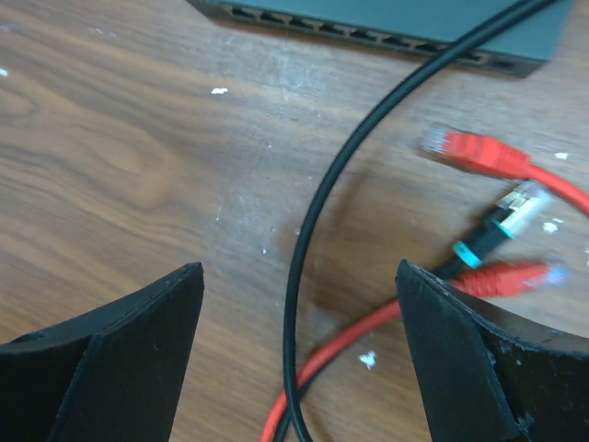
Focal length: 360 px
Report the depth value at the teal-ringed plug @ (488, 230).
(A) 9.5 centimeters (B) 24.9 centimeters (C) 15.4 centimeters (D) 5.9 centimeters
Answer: (C)
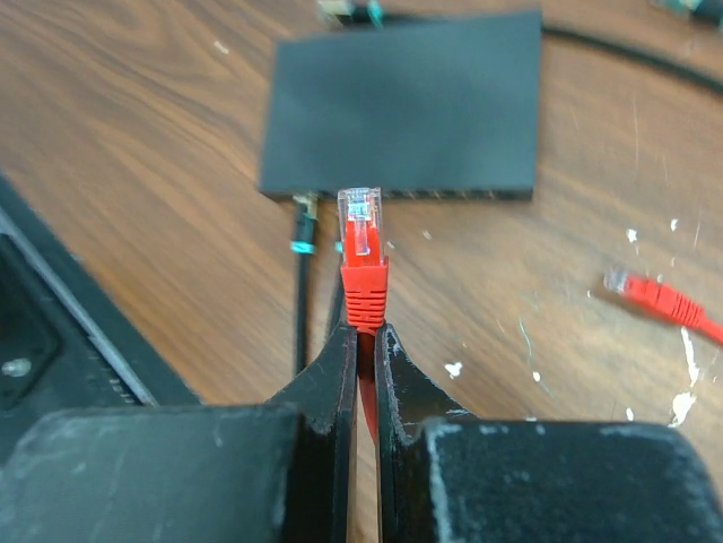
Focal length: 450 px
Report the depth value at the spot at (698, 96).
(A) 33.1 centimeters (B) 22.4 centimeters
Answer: (B)
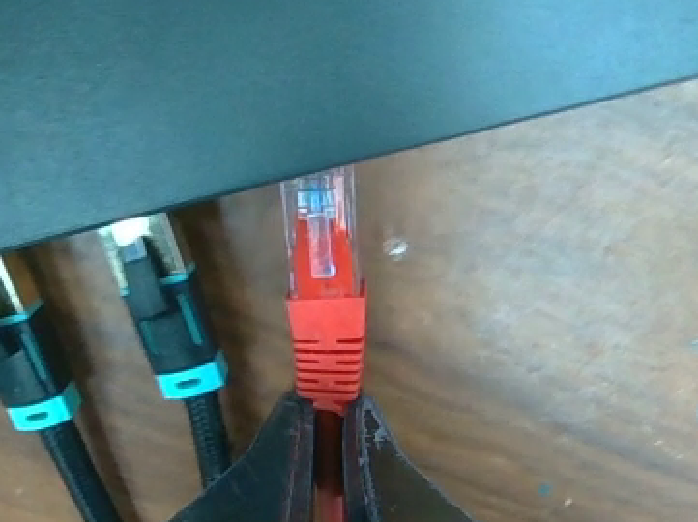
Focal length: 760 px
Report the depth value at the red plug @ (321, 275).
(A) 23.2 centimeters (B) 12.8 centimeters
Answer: (B)
